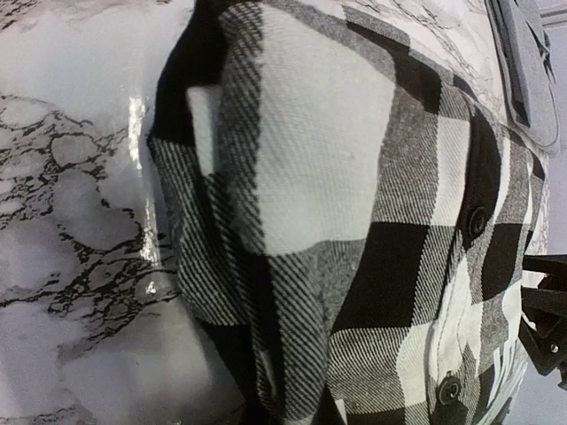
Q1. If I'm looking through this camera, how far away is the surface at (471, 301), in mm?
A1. 114mm

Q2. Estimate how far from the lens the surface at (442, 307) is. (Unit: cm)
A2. 10.1cm

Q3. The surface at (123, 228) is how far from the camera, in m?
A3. 0.071m

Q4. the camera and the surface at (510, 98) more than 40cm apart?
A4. No

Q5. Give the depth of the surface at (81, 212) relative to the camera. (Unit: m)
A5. 0.064m

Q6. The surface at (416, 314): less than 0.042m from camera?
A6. No

